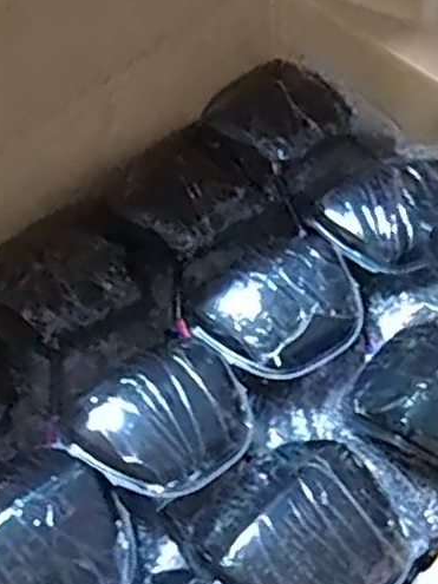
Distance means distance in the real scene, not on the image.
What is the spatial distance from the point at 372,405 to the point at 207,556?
14.6 cm

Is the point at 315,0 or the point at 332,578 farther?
the point at 315,0

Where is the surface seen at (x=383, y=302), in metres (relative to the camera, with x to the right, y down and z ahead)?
(0.128, 0.009, 0.628)

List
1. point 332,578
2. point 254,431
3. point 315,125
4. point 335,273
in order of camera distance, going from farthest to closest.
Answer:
point 315,125 > point 335,273 > point 254,431 > point 332,578

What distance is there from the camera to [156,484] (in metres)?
0.51

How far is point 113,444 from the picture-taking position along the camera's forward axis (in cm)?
52.1

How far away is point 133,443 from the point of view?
520 millimetres

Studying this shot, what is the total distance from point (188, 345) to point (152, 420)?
0.227ft

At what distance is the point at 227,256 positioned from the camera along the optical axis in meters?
0.67

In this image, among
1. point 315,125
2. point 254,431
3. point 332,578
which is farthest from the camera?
point 315,125

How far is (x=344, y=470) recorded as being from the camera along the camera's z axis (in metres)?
0.49

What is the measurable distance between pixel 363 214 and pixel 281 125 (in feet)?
0.36

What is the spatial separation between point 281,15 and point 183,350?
325 mm

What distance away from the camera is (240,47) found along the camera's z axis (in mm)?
735

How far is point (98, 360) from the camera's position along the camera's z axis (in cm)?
62.8

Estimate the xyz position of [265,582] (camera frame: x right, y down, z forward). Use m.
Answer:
(0.026, 0.167, 0.452)

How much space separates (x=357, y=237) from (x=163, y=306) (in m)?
0.16

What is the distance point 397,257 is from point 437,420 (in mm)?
157

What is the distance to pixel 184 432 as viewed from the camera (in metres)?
0.53

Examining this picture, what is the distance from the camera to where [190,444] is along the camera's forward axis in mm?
524

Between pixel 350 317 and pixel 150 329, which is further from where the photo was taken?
pixel 150 329

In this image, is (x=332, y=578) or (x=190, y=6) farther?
(x=190, y=6)

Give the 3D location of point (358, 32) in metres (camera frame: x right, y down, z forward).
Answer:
(0.116, -0.214, 0.682)
